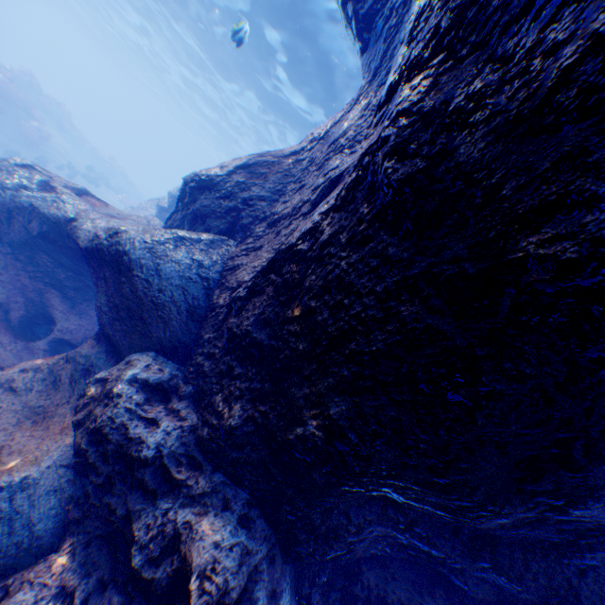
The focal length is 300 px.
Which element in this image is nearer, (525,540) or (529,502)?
(529,502)

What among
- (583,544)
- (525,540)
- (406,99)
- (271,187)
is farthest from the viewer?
(271,187)

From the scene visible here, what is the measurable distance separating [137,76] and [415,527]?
65217mm

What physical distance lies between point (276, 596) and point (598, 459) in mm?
2810

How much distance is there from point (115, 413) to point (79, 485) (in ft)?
3.42

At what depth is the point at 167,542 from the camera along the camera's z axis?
2424 millimetres

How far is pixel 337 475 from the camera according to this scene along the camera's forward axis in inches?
86.4

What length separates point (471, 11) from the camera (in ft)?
4.77

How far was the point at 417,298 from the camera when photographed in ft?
5.41

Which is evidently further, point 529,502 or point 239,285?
point 239,285

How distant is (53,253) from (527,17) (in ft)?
23.8

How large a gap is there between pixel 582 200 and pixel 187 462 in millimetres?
3289

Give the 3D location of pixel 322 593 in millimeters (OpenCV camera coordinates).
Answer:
(208, 2975, 3096)

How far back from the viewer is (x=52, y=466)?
3.03m

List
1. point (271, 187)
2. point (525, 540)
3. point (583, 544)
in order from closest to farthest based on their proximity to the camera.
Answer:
point (583, 544) → point (525, 540) → point (271, 187)

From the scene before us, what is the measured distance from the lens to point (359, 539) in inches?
110

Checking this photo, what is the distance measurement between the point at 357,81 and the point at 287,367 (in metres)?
14.7

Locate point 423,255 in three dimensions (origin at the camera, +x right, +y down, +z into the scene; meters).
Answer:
(0.67, -0.26, 1.66)

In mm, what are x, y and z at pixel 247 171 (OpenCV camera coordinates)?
(-926, -2193, 5066)

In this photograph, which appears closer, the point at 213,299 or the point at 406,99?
the point at 406,99

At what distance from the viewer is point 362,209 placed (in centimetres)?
201

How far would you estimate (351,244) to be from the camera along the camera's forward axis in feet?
6.61

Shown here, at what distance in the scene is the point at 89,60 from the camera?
77375 millimetres
